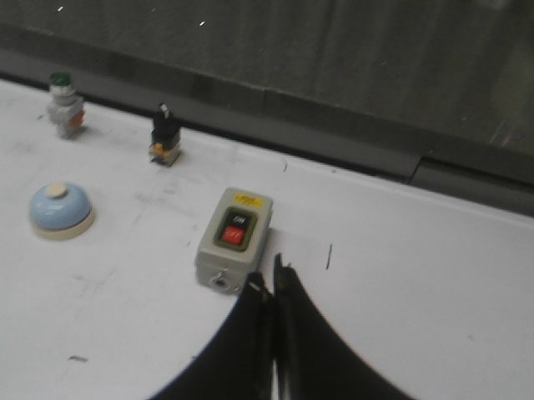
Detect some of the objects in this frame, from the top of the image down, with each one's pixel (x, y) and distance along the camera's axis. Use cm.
- blue round button: [58, 206], 41.3 cm
- gray switch box: [231, 246], 38.3 cm

